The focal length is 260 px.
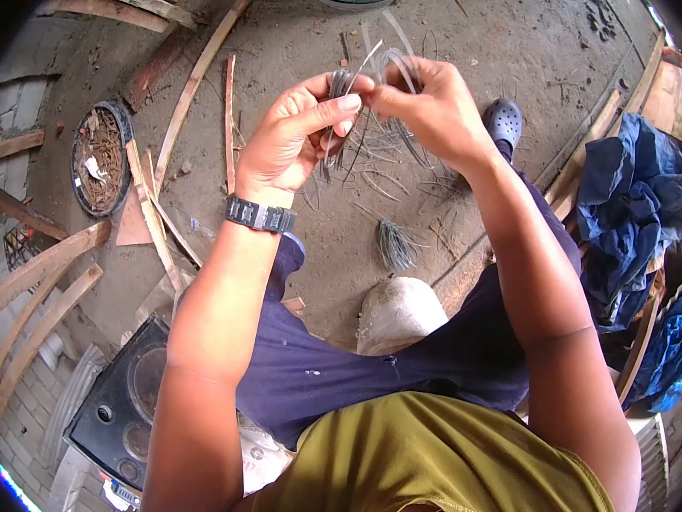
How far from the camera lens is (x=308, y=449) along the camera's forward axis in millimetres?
223

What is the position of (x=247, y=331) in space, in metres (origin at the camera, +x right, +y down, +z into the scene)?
(-0.103, 0.082, 0.268)

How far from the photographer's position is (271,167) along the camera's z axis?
0.219 metres

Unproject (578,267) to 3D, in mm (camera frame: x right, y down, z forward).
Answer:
(353, 14, 270)

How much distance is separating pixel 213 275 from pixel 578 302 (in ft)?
1.272

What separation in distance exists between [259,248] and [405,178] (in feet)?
1.915

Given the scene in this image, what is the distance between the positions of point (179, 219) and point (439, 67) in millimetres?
915

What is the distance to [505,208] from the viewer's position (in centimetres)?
20.6

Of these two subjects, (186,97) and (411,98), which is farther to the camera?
(186,97)

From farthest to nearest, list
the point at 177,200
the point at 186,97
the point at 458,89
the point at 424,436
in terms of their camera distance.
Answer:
1. the point at 177,200
2. the point at 186,97
3. the point at 424,436
4. the point at 458,89

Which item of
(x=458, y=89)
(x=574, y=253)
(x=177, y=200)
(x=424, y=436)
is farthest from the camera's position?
(x=177, y=200)

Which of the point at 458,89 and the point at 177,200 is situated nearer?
the point at 458,89

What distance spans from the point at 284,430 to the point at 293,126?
418 mm

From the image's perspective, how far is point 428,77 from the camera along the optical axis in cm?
17.9

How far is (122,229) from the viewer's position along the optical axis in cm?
82.2

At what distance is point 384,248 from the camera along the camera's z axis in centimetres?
78.9

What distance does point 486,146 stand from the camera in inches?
7.32

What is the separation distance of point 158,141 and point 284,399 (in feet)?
2.943

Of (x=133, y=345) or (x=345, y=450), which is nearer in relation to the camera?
(x=345, y=450)

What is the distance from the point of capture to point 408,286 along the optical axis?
0.779 metres

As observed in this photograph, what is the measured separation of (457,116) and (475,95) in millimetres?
640

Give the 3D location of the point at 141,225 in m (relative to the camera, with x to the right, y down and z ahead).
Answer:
(-0.781, -0.123, 0.805)

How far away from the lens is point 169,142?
2.235 ft
